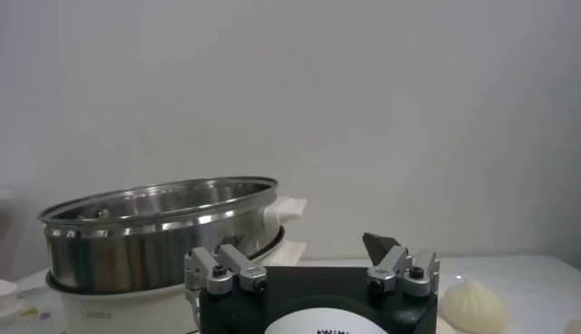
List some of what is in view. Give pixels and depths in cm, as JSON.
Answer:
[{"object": "steamer", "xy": [154, 230], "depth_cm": 26.8}]

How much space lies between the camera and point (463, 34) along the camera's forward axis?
607mm

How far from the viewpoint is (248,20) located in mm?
639

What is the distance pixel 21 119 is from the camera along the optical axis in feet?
2.251

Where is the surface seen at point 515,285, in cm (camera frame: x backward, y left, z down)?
(-54.1, -40.7, 21.5)

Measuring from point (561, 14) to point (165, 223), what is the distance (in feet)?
2.618

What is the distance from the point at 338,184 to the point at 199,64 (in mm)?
409

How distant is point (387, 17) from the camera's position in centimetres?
61.9

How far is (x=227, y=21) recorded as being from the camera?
63.9cm

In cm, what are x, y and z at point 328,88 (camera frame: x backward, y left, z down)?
(-65.1, -7.5, -17.5)

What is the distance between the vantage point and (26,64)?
66.2cm

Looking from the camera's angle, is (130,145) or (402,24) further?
(130,145)

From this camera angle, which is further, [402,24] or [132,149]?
[132,149]

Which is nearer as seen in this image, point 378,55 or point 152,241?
point 152,241

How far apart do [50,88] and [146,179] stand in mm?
293

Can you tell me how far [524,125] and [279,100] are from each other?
1.708ft

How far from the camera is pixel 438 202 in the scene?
2.150ft

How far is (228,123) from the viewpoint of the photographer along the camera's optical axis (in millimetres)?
681
